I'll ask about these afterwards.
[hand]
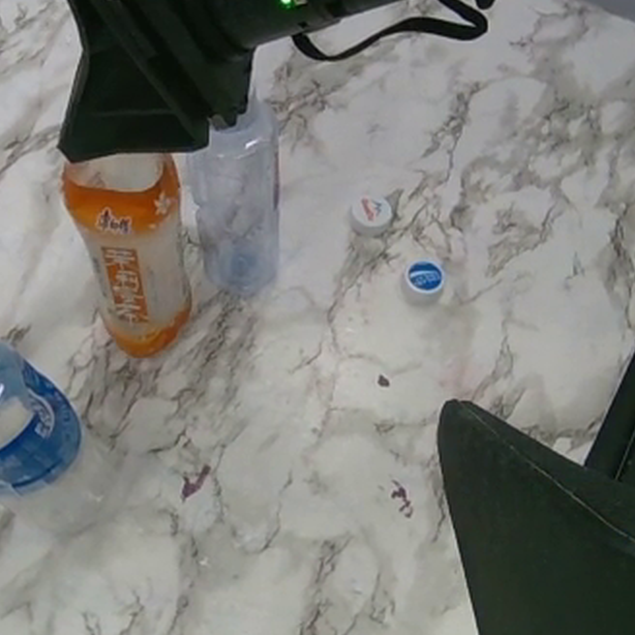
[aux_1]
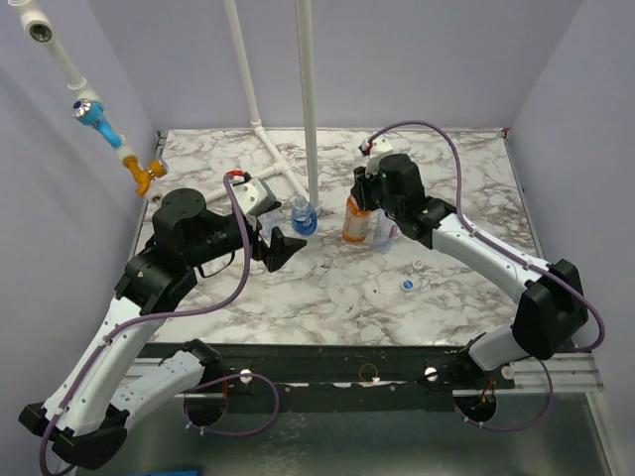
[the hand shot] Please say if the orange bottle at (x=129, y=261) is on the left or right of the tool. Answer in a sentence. The lateral correction needed for the orange bottle at (x=129, y=261) is to the left.
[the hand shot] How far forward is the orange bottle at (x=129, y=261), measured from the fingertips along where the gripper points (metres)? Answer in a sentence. Ignoring sideways offset, the orange bottle at (x=129, y=261) is ahead of the fingertips along the tool axis by 0.227 metres.
